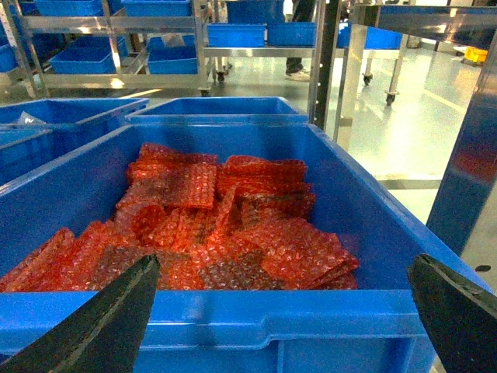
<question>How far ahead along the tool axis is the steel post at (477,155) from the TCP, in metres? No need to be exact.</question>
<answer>Approx. 0.15 metres.</answer>
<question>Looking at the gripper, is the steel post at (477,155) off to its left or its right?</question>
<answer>My answer: right.</answer>
